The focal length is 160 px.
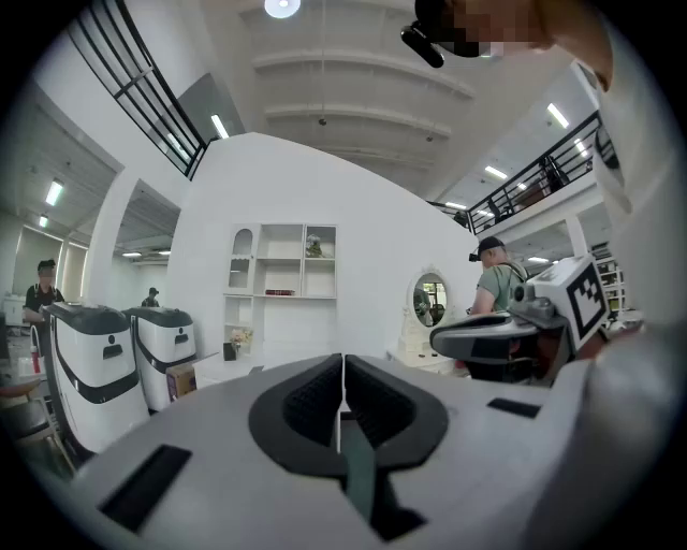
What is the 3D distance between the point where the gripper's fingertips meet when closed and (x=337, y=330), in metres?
1.224

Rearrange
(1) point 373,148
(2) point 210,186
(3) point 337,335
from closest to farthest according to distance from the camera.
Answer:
1. (3) point 337,335
2. (2) point 210,186
3. (1) point 373,148

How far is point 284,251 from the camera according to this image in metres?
1.589

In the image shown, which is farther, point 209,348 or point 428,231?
point 428,231

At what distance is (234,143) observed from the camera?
1.832 m

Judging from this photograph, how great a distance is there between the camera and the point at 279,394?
55 millimetres

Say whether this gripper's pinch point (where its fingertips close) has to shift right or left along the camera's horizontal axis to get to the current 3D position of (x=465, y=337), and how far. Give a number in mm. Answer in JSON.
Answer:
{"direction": "right", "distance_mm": 109}

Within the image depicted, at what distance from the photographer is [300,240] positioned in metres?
1.618

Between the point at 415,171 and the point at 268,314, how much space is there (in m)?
6.305

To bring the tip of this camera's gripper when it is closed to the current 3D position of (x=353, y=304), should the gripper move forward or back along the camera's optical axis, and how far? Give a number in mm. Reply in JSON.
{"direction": "forward", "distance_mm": 1428}

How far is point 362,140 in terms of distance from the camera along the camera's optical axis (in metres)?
4.050

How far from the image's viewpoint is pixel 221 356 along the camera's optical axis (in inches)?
41.26

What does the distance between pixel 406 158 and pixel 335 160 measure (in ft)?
13.783

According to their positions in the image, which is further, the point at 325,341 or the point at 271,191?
the point at 271,191

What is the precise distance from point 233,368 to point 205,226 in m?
1.668

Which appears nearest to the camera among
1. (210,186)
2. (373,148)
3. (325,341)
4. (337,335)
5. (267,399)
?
(267,399)

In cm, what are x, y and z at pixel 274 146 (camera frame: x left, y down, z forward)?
(96.5, -180.4, 183.9)

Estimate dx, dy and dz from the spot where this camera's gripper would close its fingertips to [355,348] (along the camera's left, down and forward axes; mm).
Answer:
(-117, 656, 1355)

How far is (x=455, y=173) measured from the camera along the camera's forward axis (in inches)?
155.73

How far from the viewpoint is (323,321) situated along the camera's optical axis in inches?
59.34

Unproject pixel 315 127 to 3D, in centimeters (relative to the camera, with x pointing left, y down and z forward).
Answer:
(77.3, -411.2, 357.8)

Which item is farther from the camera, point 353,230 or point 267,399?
point 353,230

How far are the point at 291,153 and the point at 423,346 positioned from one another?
109.63 inches

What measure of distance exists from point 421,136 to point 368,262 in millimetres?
5032

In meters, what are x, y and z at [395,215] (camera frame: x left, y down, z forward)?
(-0.607, -0.679, 1.756)

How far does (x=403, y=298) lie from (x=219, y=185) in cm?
264.3

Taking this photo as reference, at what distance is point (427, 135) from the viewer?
3.667 meters
